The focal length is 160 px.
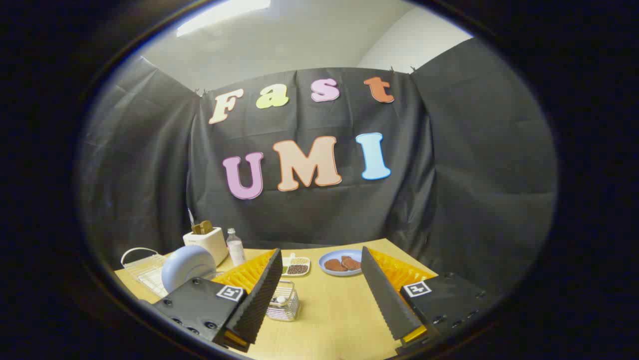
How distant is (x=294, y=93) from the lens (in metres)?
0.917

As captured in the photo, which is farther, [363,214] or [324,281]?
[363,214]

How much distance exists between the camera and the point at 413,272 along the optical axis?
0.087m

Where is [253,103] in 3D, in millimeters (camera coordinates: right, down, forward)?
(-480, -651, 917)

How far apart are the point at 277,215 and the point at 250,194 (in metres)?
0.218

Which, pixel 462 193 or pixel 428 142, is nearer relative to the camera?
pixel 462 193

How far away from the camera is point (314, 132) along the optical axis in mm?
906

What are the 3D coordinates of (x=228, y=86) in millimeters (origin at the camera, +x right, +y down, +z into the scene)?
(-776, -939, 918)

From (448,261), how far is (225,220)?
4.585 feet

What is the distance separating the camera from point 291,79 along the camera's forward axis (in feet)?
3.019

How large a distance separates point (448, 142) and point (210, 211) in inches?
60.83

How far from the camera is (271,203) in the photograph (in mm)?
907

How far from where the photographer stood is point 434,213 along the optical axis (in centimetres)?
80.4

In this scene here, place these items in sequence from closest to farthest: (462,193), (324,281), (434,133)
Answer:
(324,281)
(462,193)
(434,133)

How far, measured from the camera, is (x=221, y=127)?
0.911 metres

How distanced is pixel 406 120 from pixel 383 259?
1.016 m

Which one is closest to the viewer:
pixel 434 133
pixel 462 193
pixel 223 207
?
pixel 462 193

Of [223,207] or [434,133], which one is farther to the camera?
[223,207]

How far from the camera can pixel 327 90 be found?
91.4cm

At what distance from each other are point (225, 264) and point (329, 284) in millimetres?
461

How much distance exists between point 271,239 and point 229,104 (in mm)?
1128

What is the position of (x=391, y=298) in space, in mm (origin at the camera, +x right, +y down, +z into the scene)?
(38, 73, 65)

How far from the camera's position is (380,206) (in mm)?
848
